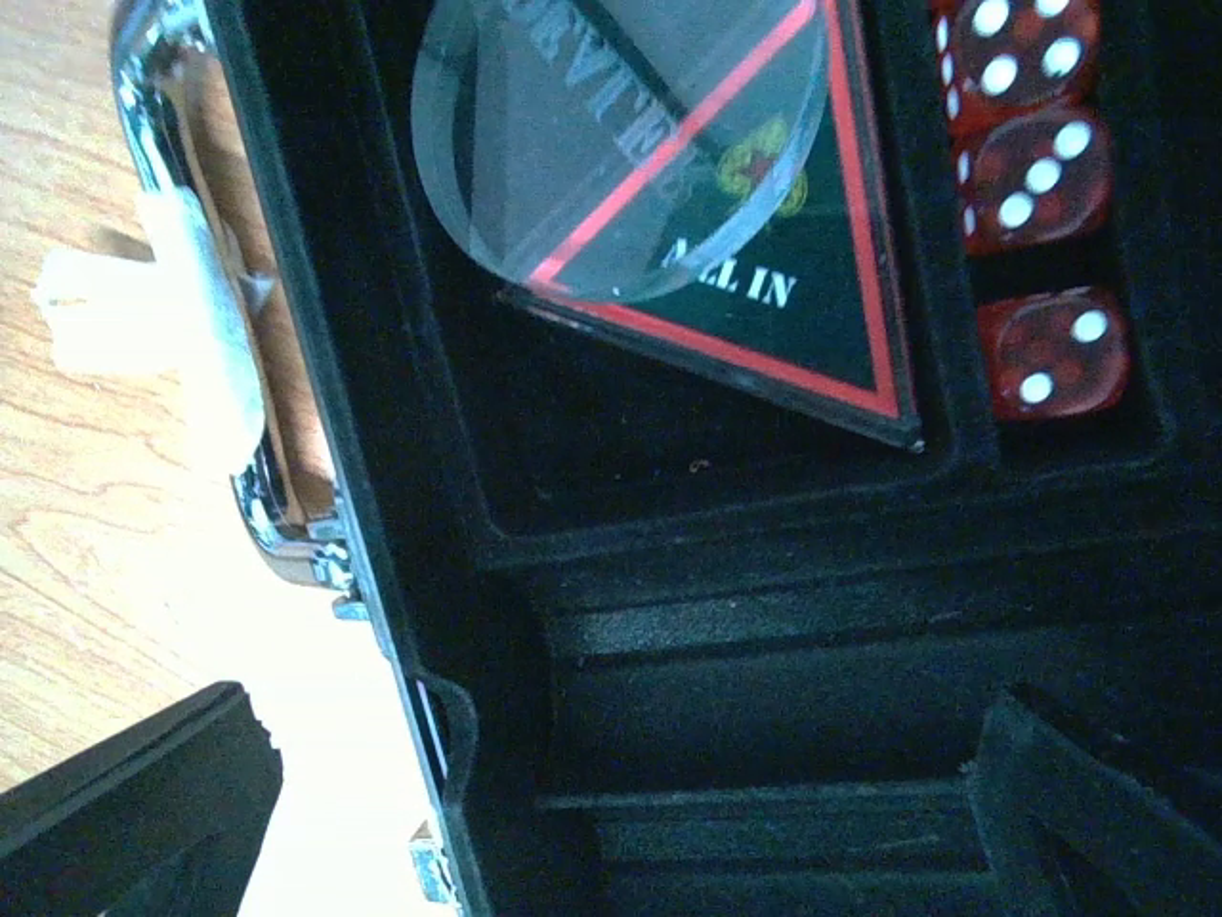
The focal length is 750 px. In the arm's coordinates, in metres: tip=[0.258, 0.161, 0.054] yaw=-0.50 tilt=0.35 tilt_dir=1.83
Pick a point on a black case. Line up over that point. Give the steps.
Black case: at (707, 635)
Spot straight below the gripper: (674, 609)
Gap right in the image ~ 0.006 m
Gap up in the image ~ -0.005 m
Image right, in the arm's axes = (cos(yaw), sin(yaw)) = (cos(-0.50), sin(-0.50)) = (0.878, -0.479)
Image up, in the arm's axes = (-sin(yaw), cos(yaw)) = (0.479, 0.878)
Move = gap right * image right + gap up * image up = 0.006 * (0.878, -0.479) + (-0.005) * (0.479, 0.878) = (0.003, -0.007) m
Goal = tip + move = (0.258, 0.161) + (0.003, -0.007) = (0.261, 0.154) m
Distance to move = sqrt(0.003**2 + (-0.007)**2) = 0.008 m
Lined up already (within 0.02 m)? 0.008 < 0.02, so yes
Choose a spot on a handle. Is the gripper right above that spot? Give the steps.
Handle: at (155, 33)
Spot straight below the gripper: (674, 609)
Gap right in the image ~ -0.085 m
Gap up in the image ~ 0.095 m
Image right, in the arm's axes = (cos(yaw), sin(yaw)) = (cos(-0.50), sin(-0.50)) = (0.878, -0.479)
Image up, in the arm's axes = (-sin(yaw), cos(yaw)) = (0.479, 0.878)
Move = gap right * image right + gap up * image up = -0.085 * (0.878, -0.479) + 0.095 * (0.479, 0.878) = (-0.029, 0.124) m
Goal = tip + move = (0.258, 0.161) + (-0.029, 0.124) = (0.229, 0.285) m
Distance to move = sqrt((-0.029)**2 + 0.124**2) = 0.127 m
Lined up (within 0.02 m)? 0.127 >= 0.02, so no
